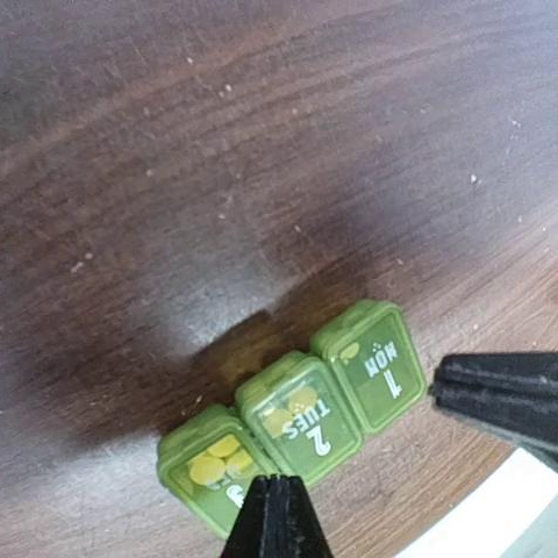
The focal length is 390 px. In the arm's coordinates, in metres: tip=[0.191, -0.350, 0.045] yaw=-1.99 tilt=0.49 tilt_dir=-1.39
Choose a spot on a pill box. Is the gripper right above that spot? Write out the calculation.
Pill box: pixel (367, 348)
Where the gripper would land: (258, 467)
Gap right in the picture ≈ 0.035 m
Gap up in the picture ≈ 0.033 m
Picture right, in the arm's axes = (cos(yaw), sin(yaw)) = (cos(-1.99), sin(-1.99)) = (-0.407, -0.913)
Picture up, in the arm's axes = (-sin(yaw), cos(yaw)) = (0.913, -0.407)
Move = gap right × picture right + gap up × picture up = 0.035 × (-0.407, -0.913) + 0.033 × (0.913, -0.407) = (0.016, -0.045) m
Target = tip + move = (0.191, -0.350) + (0.016, -0.045) = (0.207, -0.395) m
Distance to move = √(0.016² + (-0.045)²) = 0.048 m
Lined up (within 0.02 m)? 0.048 ≥ 0.02, so no
